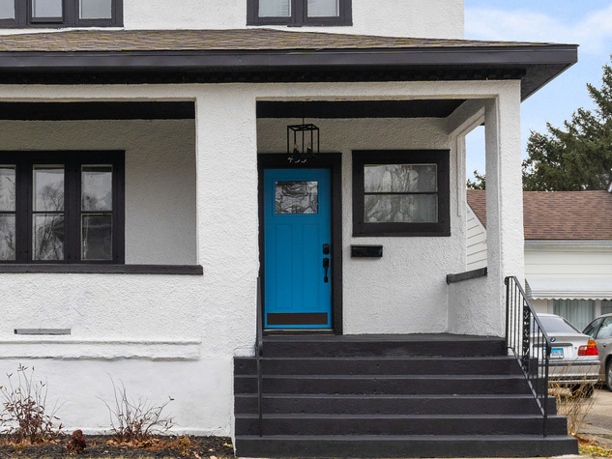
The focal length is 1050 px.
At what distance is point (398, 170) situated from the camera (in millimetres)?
13846

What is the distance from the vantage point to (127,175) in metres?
13.3

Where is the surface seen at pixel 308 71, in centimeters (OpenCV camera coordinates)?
(2, -171, 1145)

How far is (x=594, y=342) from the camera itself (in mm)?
18526

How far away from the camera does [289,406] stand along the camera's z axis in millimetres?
10776

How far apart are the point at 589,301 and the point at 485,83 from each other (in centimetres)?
1341

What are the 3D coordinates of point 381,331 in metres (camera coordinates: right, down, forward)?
(0.93, 1.30, 13.69)

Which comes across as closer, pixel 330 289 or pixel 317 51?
pixel 317 51

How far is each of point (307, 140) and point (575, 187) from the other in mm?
28304

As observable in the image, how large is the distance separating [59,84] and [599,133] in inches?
1246

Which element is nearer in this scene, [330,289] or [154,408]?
[154,408]

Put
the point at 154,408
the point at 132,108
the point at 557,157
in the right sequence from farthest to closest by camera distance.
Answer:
the point at 557,157, the point at 132,108, the point at 154,408

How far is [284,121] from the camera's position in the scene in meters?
13.7

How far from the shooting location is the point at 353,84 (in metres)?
11.6

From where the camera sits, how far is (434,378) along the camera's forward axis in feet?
36.5

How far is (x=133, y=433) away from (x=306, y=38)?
496 cm

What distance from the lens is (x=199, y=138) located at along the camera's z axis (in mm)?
11407

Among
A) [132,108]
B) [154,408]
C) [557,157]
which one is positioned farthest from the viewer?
[557,157]

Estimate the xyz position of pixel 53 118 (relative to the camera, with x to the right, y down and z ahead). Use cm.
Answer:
(-321, -142, 1311)

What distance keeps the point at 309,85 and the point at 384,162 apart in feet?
8.42

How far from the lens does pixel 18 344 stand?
11.0 meters

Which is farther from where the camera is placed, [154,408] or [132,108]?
[132,108]

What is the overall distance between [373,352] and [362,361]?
388 mm
